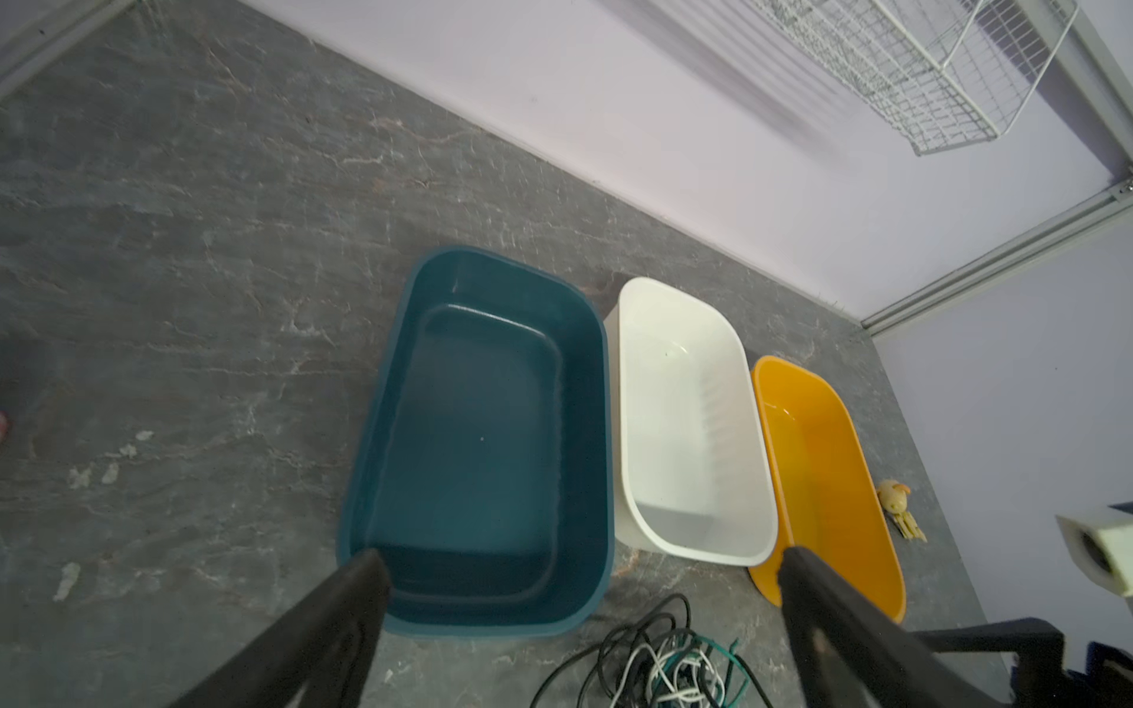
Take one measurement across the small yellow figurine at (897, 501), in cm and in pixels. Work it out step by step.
Actual size ~ 8.1 cm
Opposite edges: (890, 479), (909, 538)
Size in the image = sqrt((909 - 890)**2 + (538 - 479)**2) = 62 px
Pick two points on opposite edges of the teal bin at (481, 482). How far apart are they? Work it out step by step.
Actual size ~ 24.4 cm
Opposite edges: (473, 636), (482, 251)
Size in the image = sqrt((482 - 473)**2 + (636 - 251)**2) = 385 px
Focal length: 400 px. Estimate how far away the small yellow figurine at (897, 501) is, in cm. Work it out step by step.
Distance = focal length * actual size / size in the image = 400 * 8.1 / 62 = 52.3 cm
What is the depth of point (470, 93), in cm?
49.7
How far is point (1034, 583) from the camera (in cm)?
53.9
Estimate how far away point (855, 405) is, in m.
0.641
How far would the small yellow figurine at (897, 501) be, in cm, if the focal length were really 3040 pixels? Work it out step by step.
Distance = focal length * actual size / size in the image = 3040 * 8.1 / 62 = 397.2 cm
